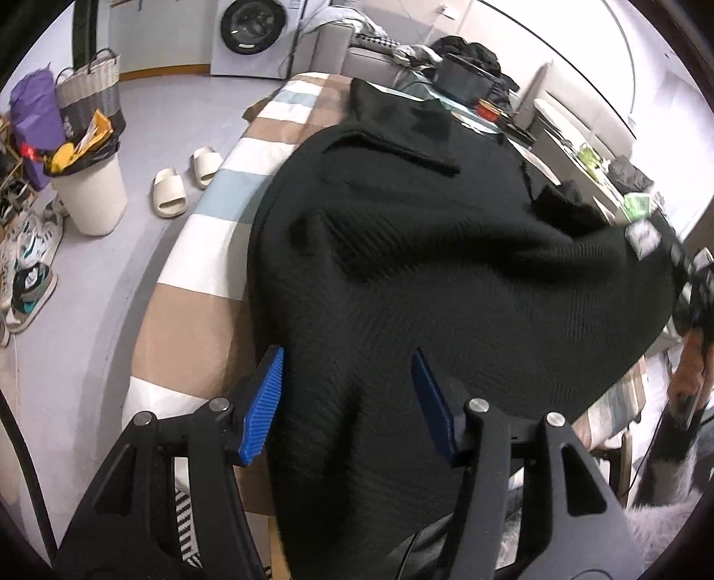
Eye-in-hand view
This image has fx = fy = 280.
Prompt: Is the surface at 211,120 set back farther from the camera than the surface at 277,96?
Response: Yes

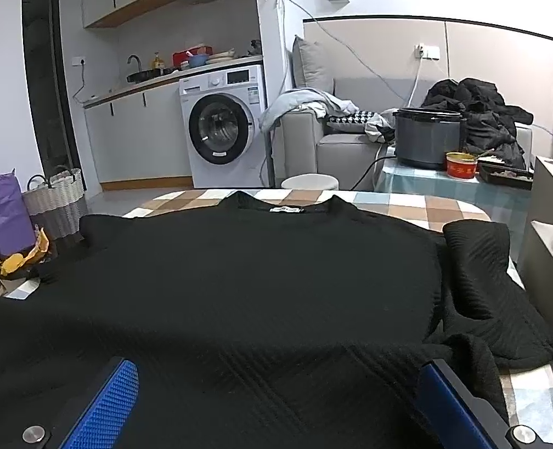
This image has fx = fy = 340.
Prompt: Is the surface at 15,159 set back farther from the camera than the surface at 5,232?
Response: Yes

